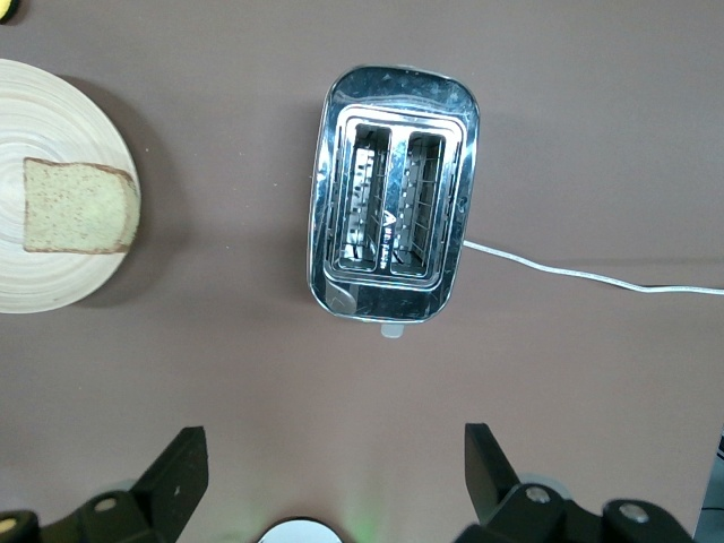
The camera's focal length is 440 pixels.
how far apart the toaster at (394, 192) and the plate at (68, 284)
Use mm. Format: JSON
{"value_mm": 463}
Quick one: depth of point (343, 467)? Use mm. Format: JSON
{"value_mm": 689}
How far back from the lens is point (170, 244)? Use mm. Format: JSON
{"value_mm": 603}
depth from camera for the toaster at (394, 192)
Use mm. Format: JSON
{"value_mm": 425}
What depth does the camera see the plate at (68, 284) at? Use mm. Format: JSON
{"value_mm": 582}
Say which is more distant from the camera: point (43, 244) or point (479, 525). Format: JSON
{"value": "point (43, 244)"}
